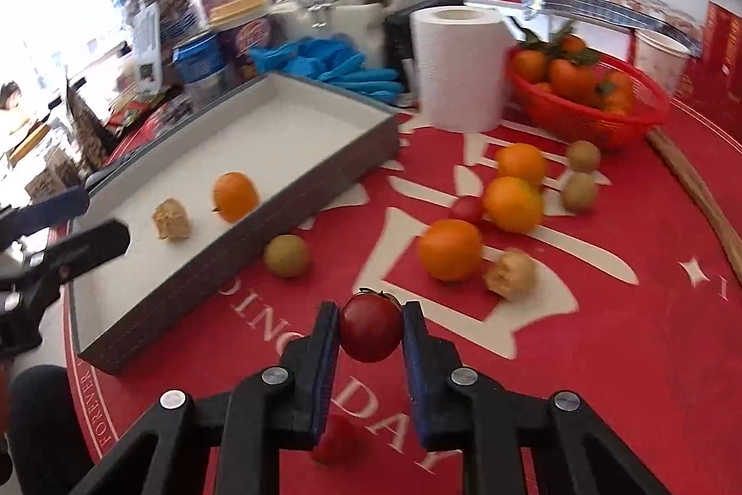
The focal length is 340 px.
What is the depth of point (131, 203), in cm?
28.6
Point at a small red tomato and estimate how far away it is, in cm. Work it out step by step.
Position in the image: (371, 328)
Endpoints: (371, 289), (371, 363)
Size in the image = 363 - 289 = 74 px
Physical size ≈ 2.5 cm
Depth = focal length × physical size / size in the image = 340 × 2.5 / 74 = 11.5 cm
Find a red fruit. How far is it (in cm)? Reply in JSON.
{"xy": [334, 439], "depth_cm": 12.5}
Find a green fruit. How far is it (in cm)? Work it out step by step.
Position in the image: (286, 255)
Endpoints: (263, 256), (310, 256)
Size in the image = 310 - 263 = 47 px
Physical size ≈ 2.8 cm
Depth = focal length × physical size / size in the image = 340 × 2.8 / 47 = 20.3 cm
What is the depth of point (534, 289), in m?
0.170
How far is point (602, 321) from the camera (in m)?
0.148
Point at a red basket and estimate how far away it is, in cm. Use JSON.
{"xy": [636, 123], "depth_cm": 18.4}
